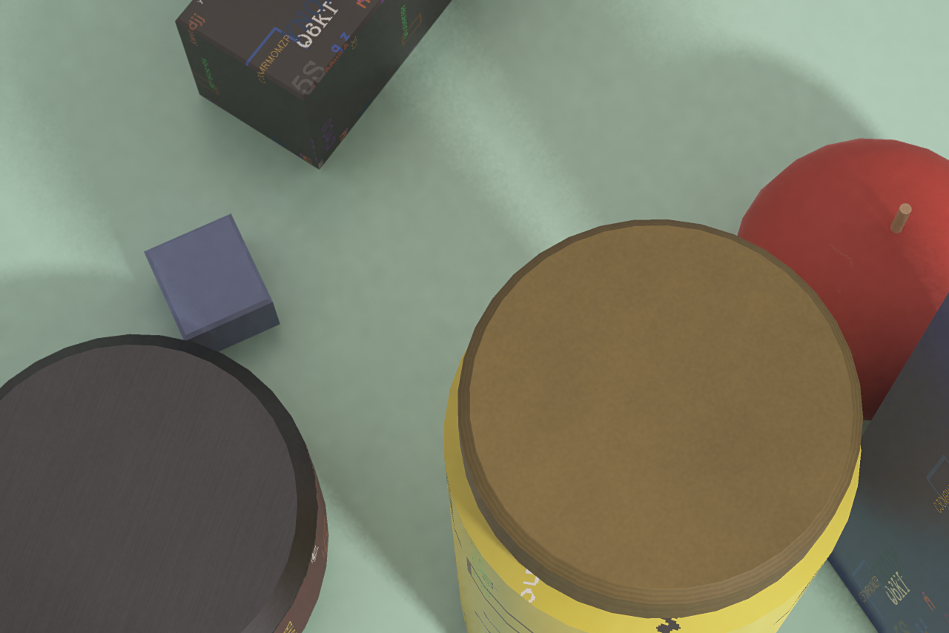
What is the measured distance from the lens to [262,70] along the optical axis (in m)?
0.440

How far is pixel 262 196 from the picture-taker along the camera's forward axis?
1.547ft

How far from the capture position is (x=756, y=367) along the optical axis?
302 millimetres

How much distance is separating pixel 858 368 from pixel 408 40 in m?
0.148

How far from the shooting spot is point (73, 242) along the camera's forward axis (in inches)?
18.43

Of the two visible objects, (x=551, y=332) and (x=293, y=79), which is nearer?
(x=551, y=332)

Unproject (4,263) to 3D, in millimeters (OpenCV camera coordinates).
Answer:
(-118, -13, 466)

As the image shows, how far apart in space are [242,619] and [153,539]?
0.088 feet

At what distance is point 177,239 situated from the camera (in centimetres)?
44.9

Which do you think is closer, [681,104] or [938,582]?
[938,582]

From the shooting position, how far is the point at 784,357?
30.3 centimetres

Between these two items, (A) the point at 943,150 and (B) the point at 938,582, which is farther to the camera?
(A) the point at 943,150

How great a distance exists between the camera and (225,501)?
0.407 metres

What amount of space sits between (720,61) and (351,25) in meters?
0.101

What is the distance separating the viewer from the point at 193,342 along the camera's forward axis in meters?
0.425

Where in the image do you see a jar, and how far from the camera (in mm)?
(649, 438), 298 mm

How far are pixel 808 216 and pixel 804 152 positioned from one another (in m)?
0.070

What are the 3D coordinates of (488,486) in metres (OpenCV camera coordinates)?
(0.002, 0.027, 0.296)
